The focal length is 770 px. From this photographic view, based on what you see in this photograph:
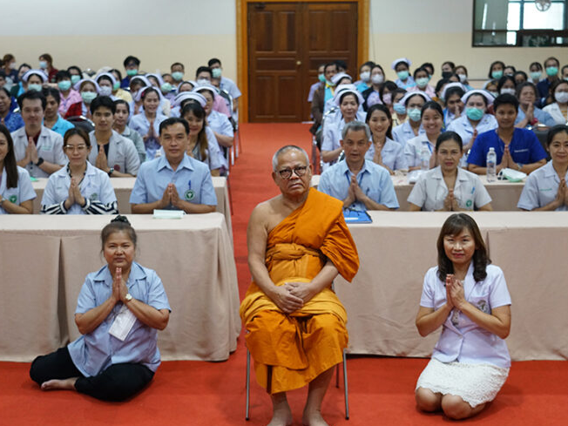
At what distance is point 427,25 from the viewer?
45.0 feet

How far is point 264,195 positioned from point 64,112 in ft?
10.4

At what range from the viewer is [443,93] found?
863 centimetres

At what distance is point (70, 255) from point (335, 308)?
4.69ft

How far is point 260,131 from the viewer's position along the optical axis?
43.0 ft

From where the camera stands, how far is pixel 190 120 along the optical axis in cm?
590

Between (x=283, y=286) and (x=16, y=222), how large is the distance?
1581mm

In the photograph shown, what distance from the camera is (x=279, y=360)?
118 inches

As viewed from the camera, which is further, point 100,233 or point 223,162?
point 223,162

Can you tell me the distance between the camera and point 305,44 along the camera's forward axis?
14.1m

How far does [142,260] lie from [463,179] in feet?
6.22

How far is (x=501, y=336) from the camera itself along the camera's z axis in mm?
3228

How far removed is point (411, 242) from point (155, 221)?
4.21 feet

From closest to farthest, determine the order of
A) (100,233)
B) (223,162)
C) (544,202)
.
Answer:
(100,233) → (544,202) → (223,162)

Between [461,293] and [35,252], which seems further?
[35,252]

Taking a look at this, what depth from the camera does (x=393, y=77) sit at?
1397 cm

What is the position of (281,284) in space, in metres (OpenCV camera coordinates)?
(-0.01, 0.30, 3.22)

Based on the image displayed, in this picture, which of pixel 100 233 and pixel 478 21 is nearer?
pixel 100 233

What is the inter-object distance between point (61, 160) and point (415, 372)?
337cm

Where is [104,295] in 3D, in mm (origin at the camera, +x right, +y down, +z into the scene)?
(-798, 369, 3428)

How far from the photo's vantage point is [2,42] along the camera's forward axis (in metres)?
13.8

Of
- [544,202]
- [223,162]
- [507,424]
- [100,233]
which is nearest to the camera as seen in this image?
[507,424]

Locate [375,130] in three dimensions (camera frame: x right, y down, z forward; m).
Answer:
(0.70, -0.63, 5.86)
